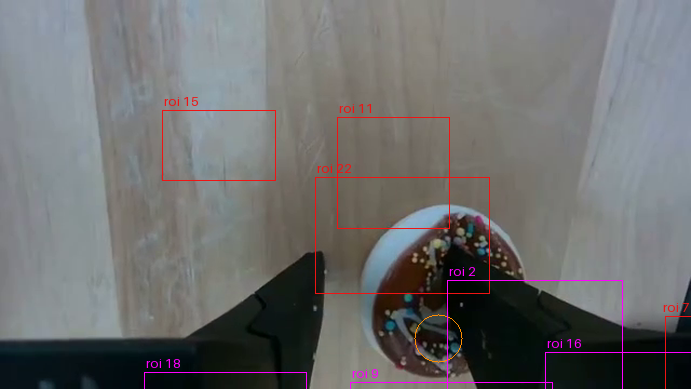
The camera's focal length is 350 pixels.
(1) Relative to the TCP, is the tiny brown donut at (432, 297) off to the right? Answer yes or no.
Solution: yes
